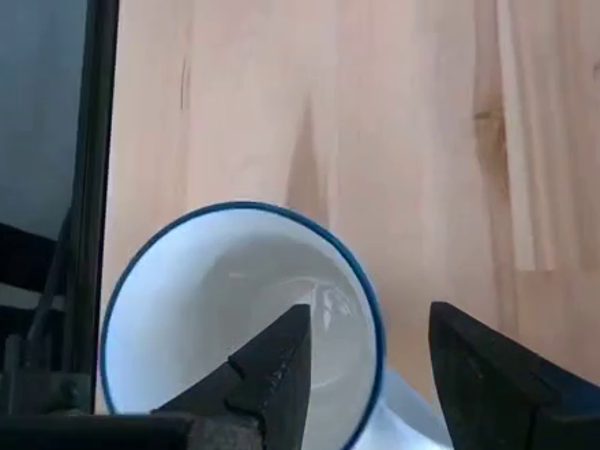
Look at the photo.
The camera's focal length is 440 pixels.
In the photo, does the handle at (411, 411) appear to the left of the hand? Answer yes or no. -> No.
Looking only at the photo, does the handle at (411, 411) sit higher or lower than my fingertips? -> Lower.
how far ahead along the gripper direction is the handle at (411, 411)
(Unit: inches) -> 0.3 in.
